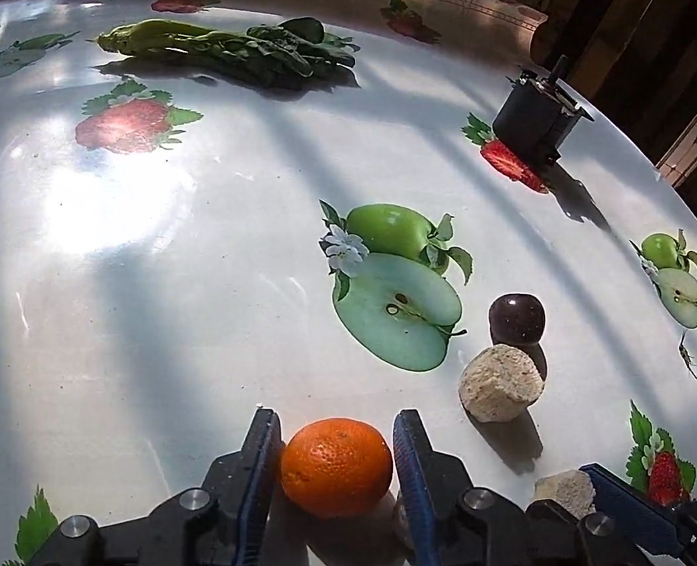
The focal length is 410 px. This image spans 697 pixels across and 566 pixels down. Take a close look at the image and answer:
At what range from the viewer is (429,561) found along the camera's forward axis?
63 mm

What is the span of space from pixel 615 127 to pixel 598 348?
0.317 meters

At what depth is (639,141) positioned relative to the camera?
3.781 feet

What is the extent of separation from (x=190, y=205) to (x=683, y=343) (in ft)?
1.095

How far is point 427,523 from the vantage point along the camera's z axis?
0.069 meters

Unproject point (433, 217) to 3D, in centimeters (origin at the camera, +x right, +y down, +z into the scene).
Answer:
(4.5, -3.5, 21.1)

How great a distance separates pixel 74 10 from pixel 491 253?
1.560 feet

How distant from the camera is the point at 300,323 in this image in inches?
5.91

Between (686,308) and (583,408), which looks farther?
(686,308)

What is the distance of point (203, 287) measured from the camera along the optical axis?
147mm

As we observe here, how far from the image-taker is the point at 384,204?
0.674 feet

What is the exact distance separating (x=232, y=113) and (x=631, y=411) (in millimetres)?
281

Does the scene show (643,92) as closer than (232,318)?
No

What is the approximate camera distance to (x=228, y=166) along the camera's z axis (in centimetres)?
19.1

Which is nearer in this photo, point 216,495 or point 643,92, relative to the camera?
point 216,495

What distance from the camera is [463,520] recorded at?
0.069 meters

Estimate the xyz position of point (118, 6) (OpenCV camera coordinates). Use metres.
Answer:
(-0.240, -0.302, 0.310)
